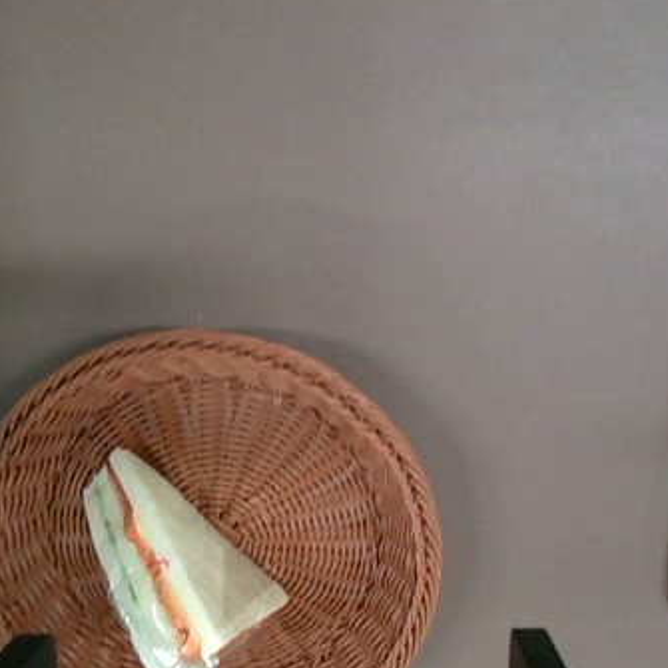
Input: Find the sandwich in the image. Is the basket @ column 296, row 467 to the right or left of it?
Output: right
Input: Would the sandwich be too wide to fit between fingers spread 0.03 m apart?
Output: yes
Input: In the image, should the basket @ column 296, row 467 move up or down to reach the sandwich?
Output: down
